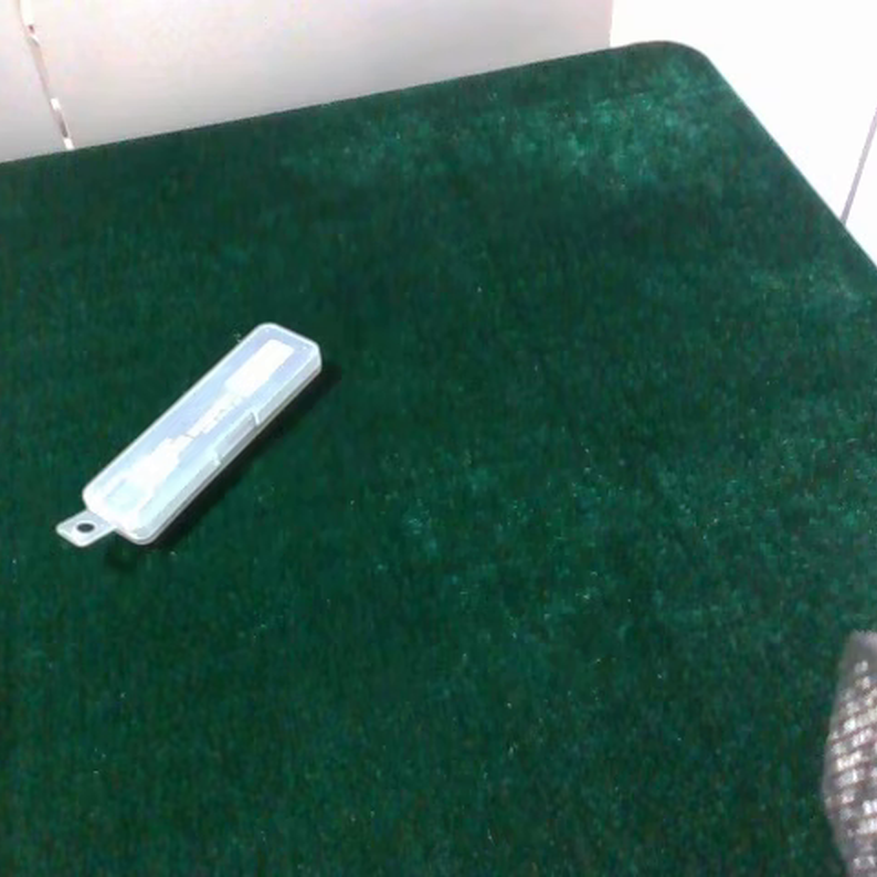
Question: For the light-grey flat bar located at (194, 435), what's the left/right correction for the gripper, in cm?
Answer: left 7.1 centimeters

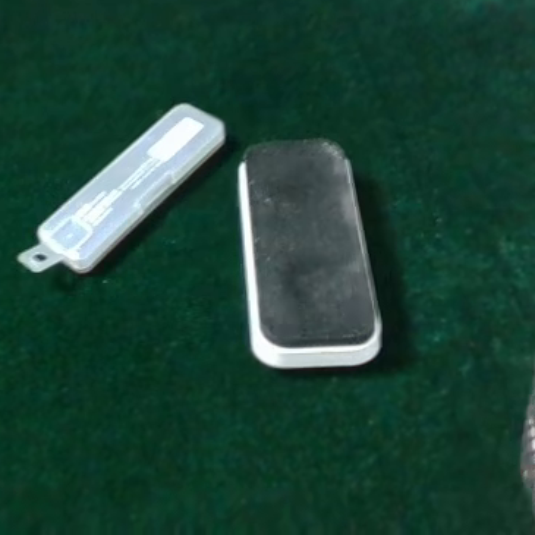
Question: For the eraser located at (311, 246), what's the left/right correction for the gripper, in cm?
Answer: right 8.2 centimeters

